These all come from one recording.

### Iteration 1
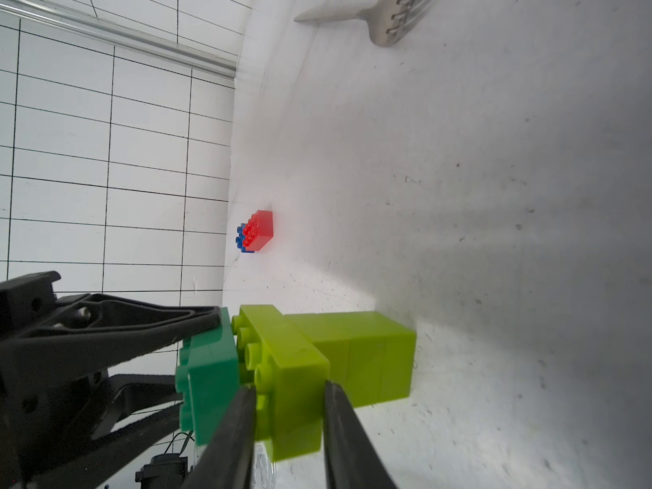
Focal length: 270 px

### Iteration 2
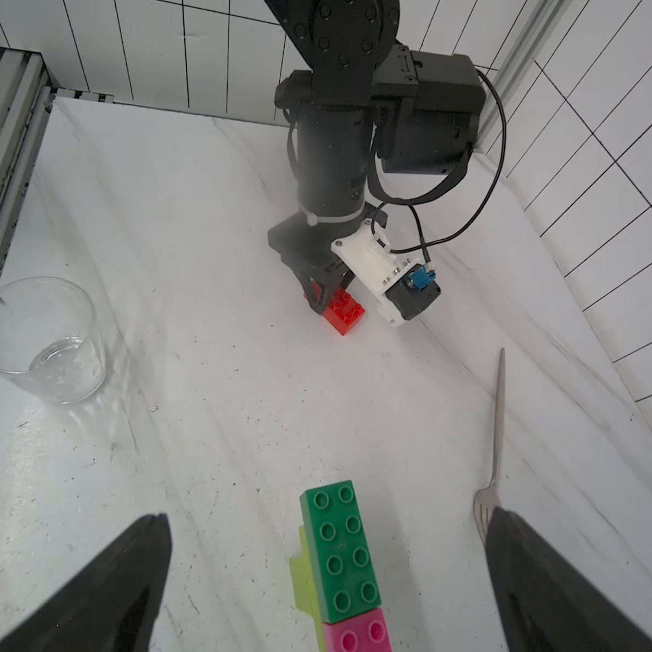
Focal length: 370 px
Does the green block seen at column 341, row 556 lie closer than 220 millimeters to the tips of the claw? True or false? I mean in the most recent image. true

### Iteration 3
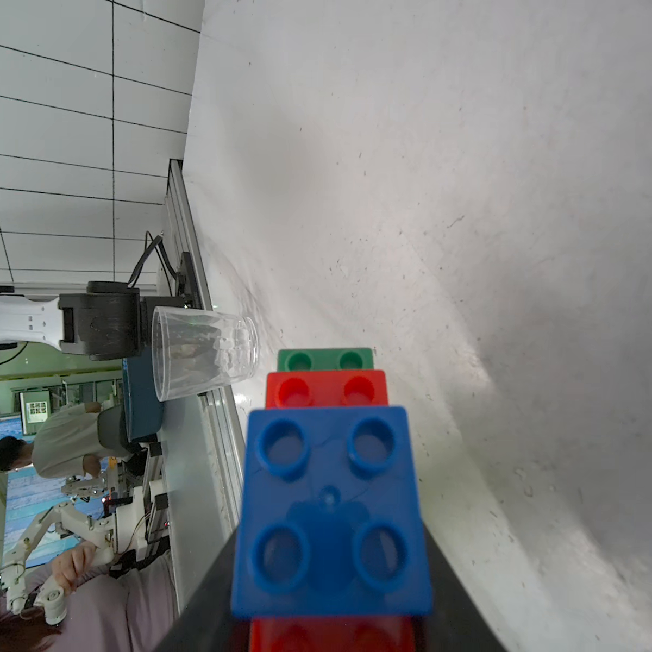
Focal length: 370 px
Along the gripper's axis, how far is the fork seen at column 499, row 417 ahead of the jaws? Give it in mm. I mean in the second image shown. 253 millimeters
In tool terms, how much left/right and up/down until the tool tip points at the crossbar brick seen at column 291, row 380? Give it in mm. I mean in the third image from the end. right by 0 millimeters and up by 11 millimeters
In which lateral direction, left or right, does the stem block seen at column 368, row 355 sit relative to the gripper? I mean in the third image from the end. right
